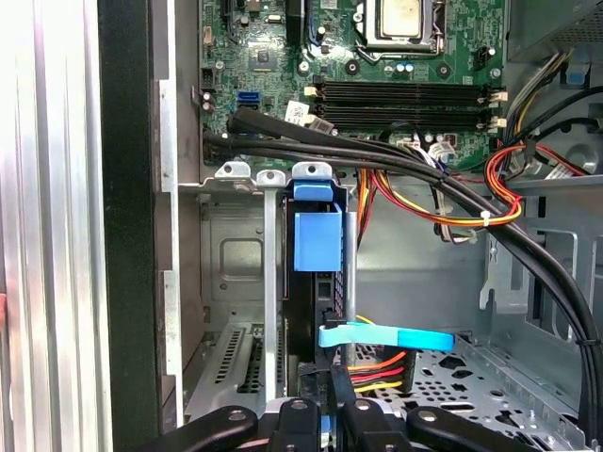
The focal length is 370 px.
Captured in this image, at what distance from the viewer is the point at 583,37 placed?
0.881ft

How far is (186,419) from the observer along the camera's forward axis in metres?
0.179

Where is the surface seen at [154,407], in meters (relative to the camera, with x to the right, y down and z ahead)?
(-0.060, 0.072, 0.150)

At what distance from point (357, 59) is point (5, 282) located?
1.146 feet

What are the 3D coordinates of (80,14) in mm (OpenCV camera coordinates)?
(-181, -177, 301)

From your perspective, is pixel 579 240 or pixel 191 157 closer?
pixel 579 240

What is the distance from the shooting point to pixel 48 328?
1.046ft

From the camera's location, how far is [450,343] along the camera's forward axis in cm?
17.4

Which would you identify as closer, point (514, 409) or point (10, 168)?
point (514, 409)

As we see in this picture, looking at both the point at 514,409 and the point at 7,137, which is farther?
the point at 7,137

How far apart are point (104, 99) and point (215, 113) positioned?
0.529 ft

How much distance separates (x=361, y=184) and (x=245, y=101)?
0.389 ft

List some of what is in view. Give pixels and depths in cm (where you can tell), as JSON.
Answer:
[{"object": "blue data cable", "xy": [386, 335]}, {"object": "disk", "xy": [319, 287], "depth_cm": 17.3}, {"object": "drive cage", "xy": [236, 255], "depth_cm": 32.0}]

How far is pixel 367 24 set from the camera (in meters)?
0.292

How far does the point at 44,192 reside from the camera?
30.9 cm

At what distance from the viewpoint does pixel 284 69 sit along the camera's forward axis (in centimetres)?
29.6

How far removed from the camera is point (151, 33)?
14.2 cm

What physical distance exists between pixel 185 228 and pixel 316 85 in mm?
146
